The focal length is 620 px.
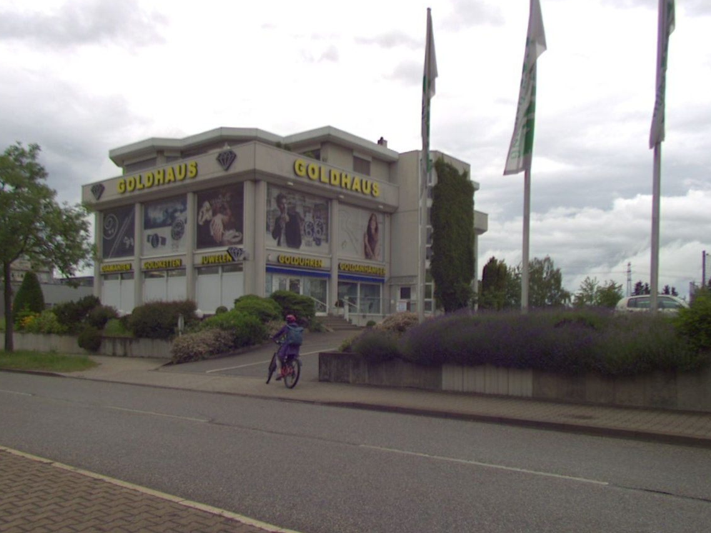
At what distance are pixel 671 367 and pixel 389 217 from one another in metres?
33.1

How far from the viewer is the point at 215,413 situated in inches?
422

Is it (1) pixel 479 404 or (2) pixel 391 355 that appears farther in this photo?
(2) pixel 391 355

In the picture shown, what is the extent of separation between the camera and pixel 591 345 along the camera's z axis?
11.3 meters

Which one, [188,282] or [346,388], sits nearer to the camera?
[346,388]

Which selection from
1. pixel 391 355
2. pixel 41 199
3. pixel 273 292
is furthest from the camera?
pixel 273 292

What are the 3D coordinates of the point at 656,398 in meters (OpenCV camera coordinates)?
(5.07, 2.18, 10.71)

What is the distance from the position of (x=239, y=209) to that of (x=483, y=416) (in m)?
25.6

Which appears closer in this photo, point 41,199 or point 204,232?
point 41,199

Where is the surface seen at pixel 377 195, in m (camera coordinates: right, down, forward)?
(1.35, -4.42, 40.76)

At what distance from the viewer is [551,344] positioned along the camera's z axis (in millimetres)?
11663

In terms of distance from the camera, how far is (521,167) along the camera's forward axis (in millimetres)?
13667

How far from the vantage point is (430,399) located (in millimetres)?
12257

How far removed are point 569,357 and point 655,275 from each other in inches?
89.1

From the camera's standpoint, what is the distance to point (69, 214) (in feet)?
81.9

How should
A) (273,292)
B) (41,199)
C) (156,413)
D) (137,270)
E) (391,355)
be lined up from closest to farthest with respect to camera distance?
(156,413) < (391,355) < (41,199) < (273,292) < (137,270)

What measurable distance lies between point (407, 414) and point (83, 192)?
124 feet

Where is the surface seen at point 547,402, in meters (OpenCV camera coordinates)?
(3.50, 2.43, 11.50)

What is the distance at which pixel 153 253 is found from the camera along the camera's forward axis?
3831cm

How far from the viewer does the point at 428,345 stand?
43.0ft

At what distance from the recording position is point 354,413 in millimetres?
11087

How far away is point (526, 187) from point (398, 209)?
29.3 meters

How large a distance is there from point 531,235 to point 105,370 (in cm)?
1493
